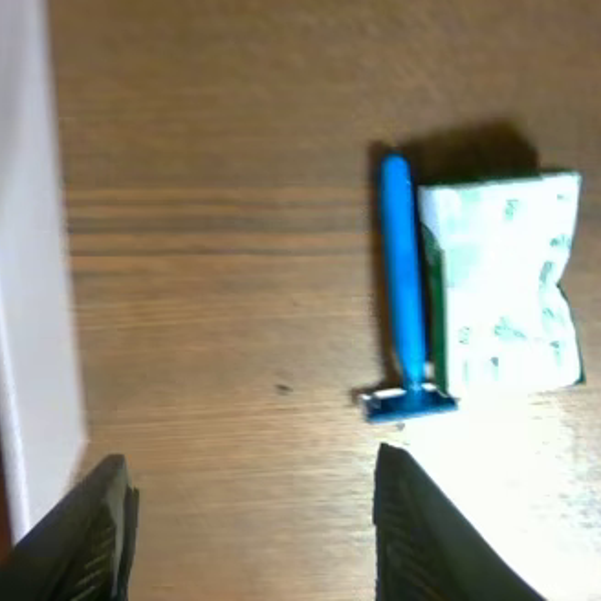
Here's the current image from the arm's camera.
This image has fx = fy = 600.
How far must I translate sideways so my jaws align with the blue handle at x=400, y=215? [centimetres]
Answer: right by 6.7 centimetres
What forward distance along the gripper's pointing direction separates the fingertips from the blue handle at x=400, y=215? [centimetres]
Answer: 15.2 centimetres
